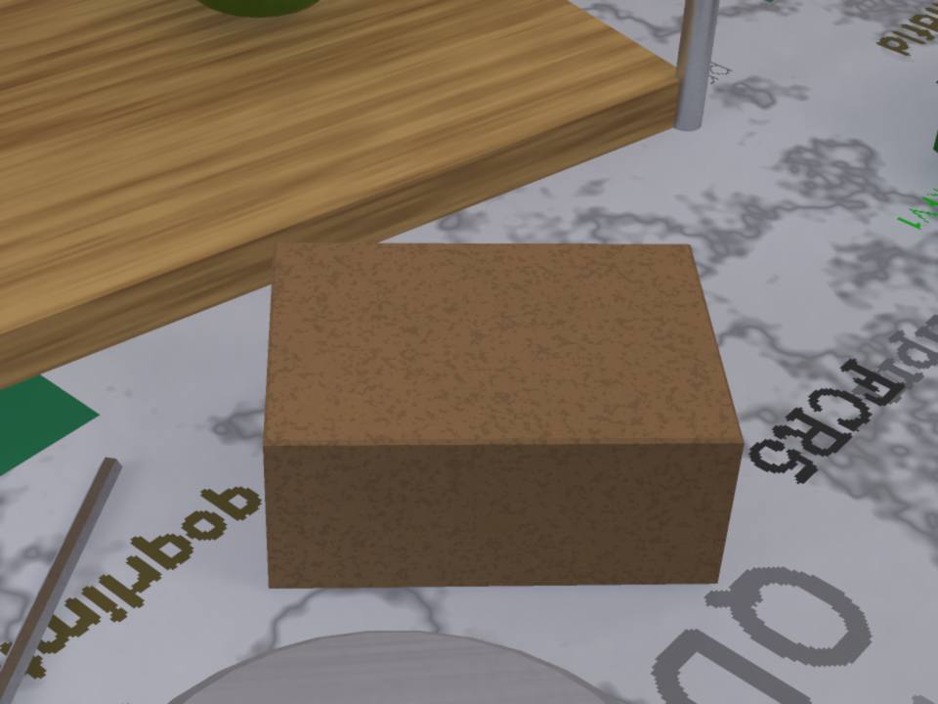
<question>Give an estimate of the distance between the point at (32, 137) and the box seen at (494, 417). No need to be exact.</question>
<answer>19 centimetres</answer>
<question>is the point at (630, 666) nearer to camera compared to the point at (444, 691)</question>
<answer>no</answer>
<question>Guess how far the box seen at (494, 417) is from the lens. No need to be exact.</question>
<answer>35 centimetres</answer>
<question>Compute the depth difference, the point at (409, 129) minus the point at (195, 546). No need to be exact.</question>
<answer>11 centimetres</answer>
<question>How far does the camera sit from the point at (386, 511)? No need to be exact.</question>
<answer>35 centimetres</answer>
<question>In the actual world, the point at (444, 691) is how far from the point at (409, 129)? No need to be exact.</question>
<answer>30 centimetres</answer>
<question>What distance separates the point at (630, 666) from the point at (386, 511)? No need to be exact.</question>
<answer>6 centimetres</answer>
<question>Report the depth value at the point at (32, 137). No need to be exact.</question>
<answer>47 centimetres</answer>
